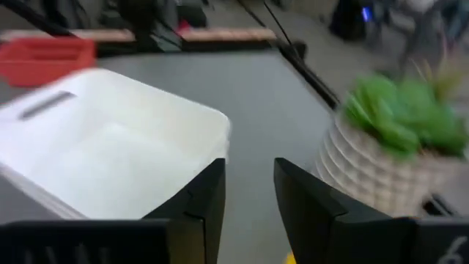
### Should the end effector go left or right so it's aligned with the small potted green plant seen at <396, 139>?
Right.

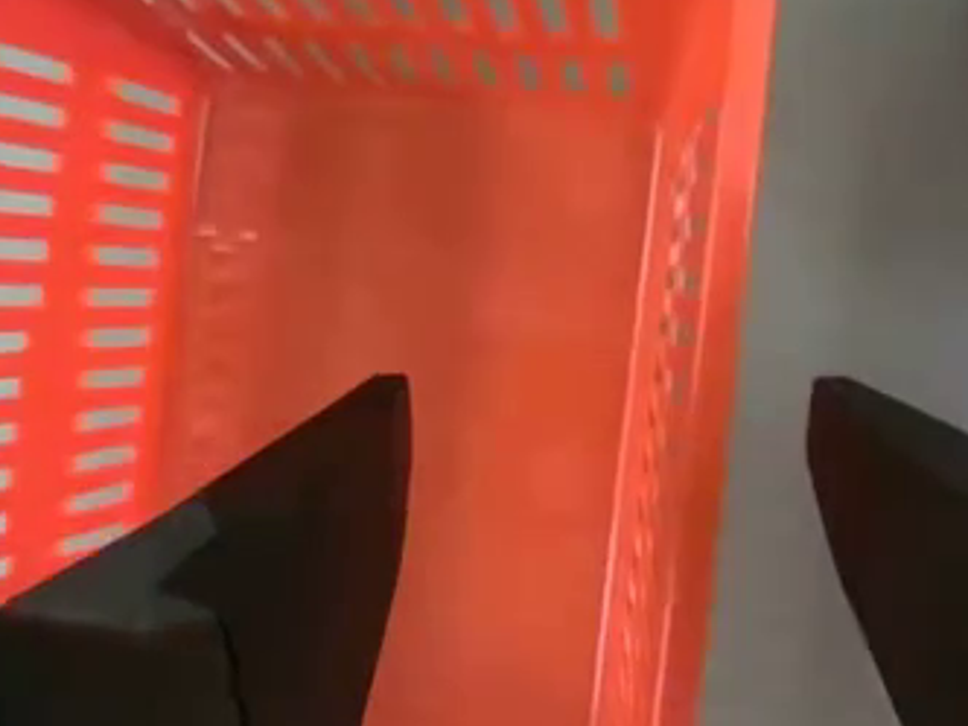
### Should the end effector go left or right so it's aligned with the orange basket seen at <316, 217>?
Left.

